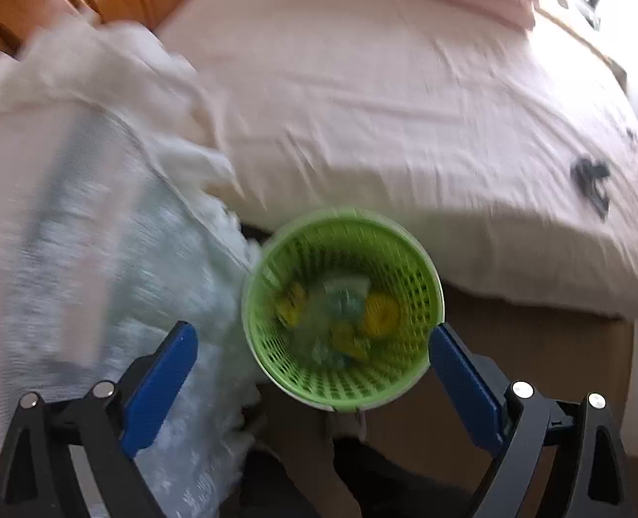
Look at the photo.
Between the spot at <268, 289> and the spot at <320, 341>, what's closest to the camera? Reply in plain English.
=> The spot at <268, 289>, it seems.
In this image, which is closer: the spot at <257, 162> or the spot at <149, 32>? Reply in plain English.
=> It's the spot at <149, 32>.
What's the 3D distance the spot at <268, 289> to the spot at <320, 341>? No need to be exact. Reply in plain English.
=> About 167 millimeters, straight-line.
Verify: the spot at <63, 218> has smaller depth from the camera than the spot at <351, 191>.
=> Yes.
